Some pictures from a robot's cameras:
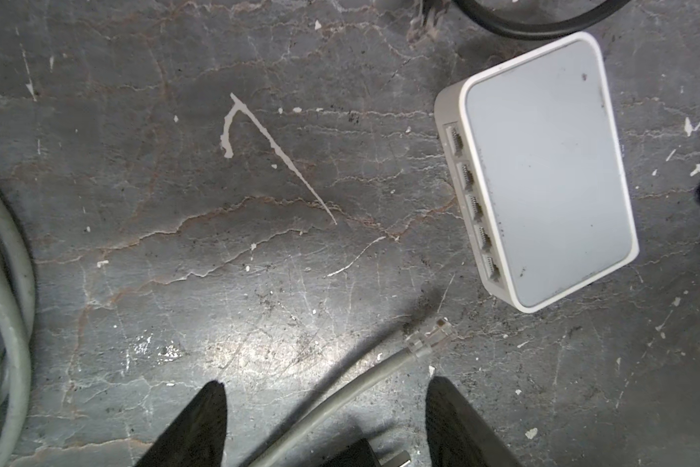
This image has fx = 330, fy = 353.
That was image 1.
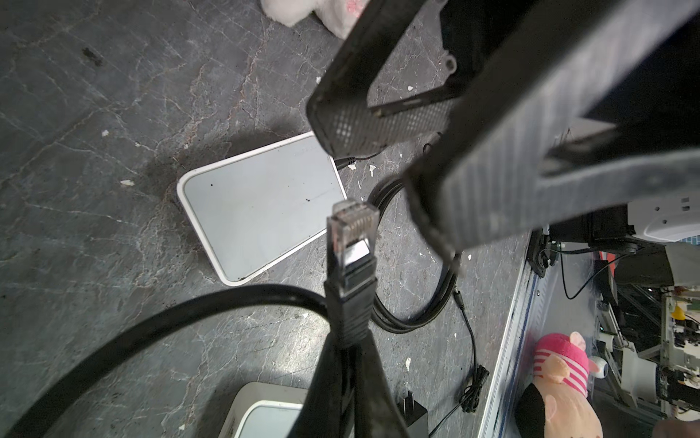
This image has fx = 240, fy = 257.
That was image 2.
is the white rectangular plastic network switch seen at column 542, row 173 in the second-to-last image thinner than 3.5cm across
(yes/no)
no

